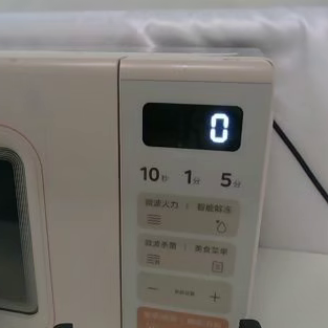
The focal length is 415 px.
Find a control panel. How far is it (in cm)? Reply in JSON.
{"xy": [192, 248], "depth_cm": 24.4}
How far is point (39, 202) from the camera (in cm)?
26.2
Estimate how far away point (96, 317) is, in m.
0.28
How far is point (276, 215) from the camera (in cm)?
54.3
